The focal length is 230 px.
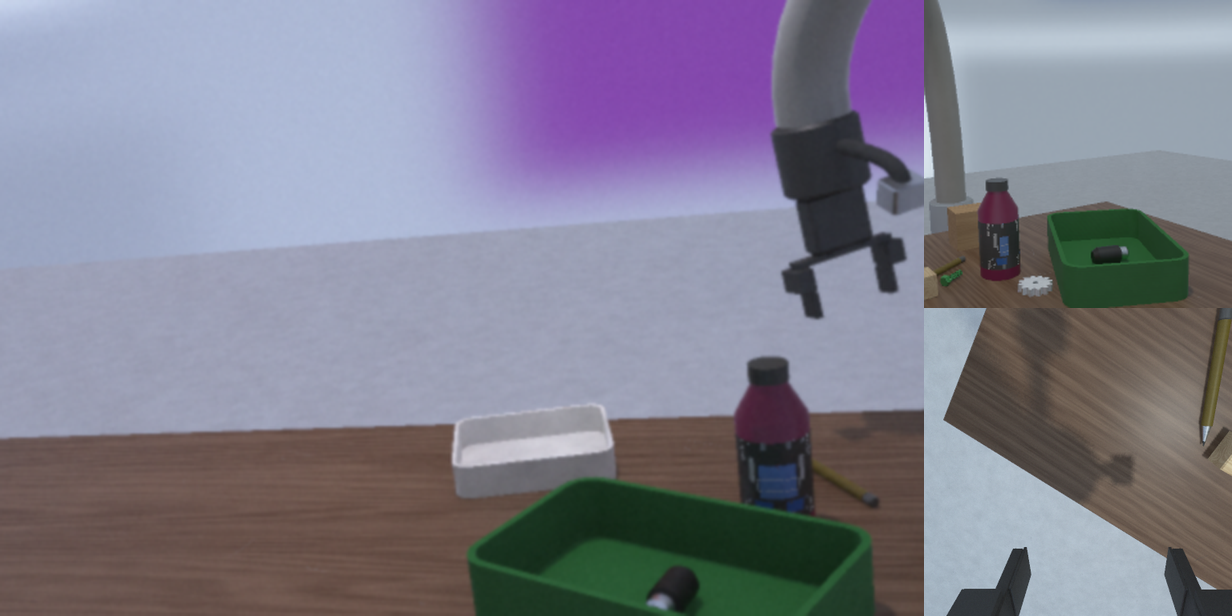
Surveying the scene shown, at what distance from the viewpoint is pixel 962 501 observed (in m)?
1.114

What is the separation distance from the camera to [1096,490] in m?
0.232

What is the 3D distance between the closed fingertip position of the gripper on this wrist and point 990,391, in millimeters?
178

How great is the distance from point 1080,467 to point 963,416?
124 mm

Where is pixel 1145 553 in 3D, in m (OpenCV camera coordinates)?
(0.307, 0.410, 1.031)

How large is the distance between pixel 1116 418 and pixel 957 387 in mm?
151

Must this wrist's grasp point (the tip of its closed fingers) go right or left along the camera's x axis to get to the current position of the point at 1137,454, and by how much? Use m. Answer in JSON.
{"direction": "right", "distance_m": 0.046}

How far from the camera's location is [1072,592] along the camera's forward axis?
1.168 m

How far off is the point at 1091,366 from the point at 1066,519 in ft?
3.007

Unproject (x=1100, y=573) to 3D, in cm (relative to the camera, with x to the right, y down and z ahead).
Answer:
(10.8, 53.0, 110.5)

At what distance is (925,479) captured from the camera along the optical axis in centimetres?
111.0

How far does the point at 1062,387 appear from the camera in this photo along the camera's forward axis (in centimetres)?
20.8

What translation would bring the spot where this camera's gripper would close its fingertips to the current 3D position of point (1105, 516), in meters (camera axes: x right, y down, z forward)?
(0.019, 0.005, 0.120)

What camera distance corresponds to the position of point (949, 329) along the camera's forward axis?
0.889 m

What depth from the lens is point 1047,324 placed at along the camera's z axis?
195mm

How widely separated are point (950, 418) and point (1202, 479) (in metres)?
0.248

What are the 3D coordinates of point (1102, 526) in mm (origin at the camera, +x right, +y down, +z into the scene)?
(111, 286, 1028)

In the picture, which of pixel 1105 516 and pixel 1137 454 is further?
pixel 1105 516

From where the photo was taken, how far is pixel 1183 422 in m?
0.198

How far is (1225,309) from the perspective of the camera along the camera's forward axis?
0.162 metres

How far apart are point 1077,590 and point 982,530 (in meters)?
0.550

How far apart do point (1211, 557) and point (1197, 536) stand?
1.19 inches
